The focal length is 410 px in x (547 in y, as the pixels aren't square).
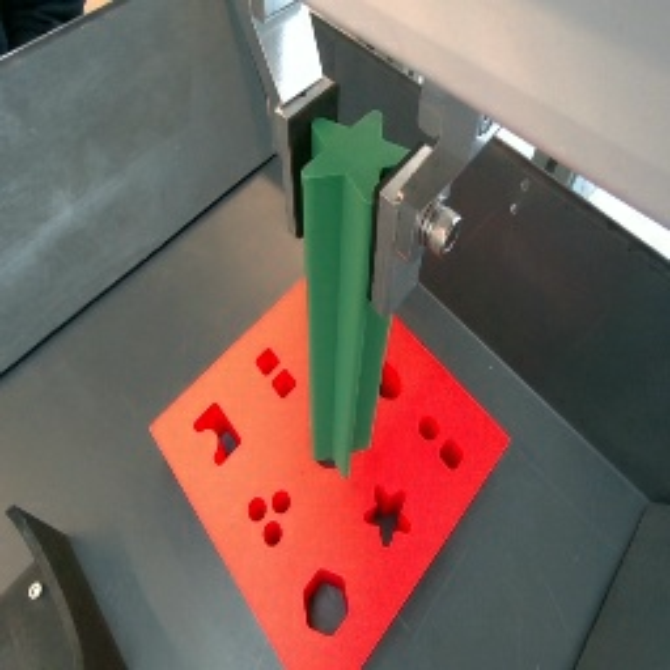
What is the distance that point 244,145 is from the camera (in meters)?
0.566

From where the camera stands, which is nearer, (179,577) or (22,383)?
(179,577)

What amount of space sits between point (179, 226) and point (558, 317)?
44.4 cm

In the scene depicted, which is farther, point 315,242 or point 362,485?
point 362,485

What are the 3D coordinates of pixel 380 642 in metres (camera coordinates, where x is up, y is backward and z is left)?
(-0.192, -0.337, -0.044)

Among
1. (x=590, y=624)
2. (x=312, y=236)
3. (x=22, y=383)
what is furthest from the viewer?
(x=22, y=383)

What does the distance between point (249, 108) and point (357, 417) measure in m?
0.463

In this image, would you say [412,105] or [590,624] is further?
[412,105]

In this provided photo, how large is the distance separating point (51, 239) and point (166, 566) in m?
0.304

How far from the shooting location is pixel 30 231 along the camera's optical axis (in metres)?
0.445

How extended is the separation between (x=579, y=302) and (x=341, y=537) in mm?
263

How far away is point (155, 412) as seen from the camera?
16.70 inches

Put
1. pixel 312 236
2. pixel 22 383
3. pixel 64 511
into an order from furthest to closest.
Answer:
pixel 22 383, pixel 64 511, pixel 312 236

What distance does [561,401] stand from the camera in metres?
0.412

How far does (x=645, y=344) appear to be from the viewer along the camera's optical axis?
33.8cm

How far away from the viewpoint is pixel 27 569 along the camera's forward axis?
0.357 m

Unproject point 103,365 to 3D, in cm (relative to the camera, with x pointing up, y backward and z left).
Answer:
(-2.5, -44.8, 24.7)

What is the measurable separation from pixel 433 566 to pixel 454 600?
0.085 feet

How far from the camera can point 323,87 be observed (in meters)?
0.135

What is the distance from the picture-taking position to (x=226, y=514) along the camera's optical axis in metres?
0.333

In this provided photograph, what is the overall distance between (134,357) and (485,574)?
392 mm

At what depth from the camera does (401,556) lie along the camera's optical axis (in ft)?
1.044

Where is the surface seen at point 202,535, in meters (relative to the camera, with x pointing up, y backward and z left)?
(-0.138, -0.374, 0.115)
